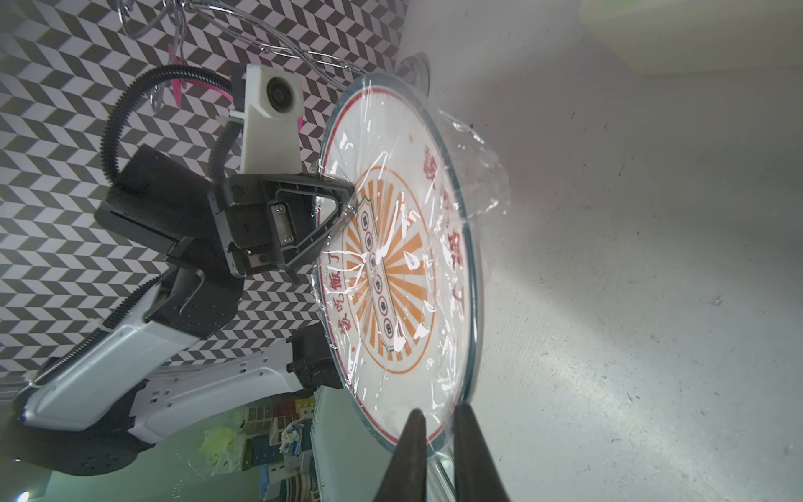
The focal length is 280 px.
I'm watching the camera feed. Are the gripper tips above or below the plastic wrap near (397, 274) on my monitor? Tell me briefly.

In the photo, the gripper tips are below the plastic wrap near (397, 274).

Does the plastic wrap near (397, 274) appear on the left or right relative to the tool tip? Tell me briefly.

The plastic wrap near (397, 274) lies to the gripper's left.

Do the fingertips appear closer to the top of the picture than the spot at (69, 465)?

Yes.

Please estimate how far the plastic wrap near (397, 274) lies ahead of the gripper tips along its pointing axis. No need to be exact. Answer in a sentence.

Along where the gripper points, the separation between its tips and the plastic wrap near (397, 274) is 0.07 meters.

